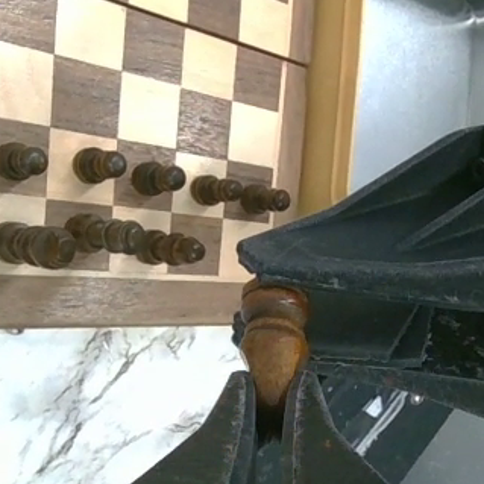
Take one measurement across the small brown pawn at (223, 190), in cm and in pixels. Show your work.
Actual span ≈ 2.6 cm
Endpoints: (191, 190), (242, 190)
Apparent span = 242 - 191 = 51 px
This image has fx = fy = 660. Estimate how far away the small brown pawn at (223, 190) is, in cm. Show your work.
Depth = focal length × actual span / apparent span = 660 × 2.6 / 51 = 33.6 cm
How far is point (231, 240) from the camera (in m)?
0.345
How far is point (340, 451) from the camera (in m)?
0.095
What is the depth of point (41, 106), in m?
0.271
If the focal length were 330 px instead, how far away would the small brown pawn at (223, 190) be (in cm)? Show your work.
Depth = focal length × actual span / apparent span = 330 × 2.6 / 51 = 16.8 cm
